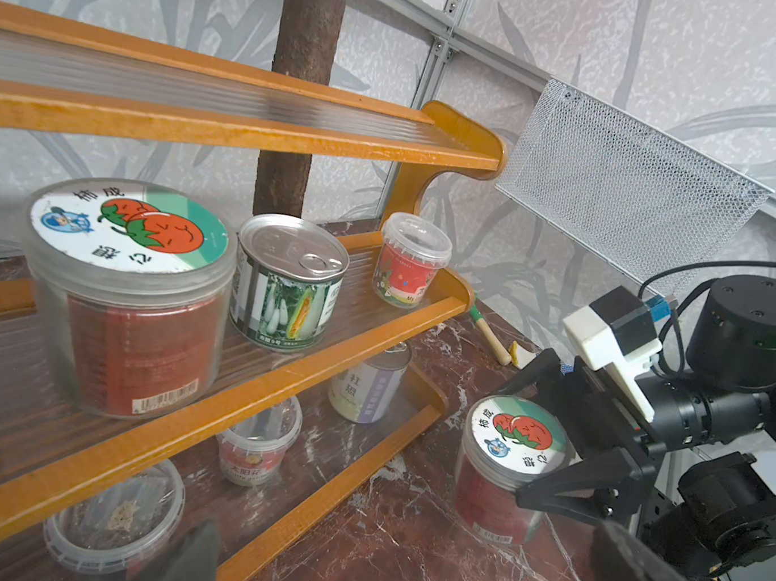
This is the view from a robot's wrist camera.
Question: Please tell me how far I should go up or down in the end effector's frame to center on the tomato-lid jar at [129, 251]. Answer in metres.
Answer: Up by 0.042 m.

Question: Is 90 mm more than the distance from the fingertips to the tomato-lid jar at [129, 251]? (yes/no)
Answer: No.

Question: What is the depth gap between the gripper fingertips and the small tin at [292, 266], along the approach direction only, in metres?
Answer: 0.177 m.

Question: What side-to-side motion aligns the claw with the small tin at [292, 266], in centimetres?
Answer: Left by 7.1 cm.

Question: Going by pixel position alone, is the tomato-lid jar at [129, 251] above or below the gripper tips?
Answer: Above.

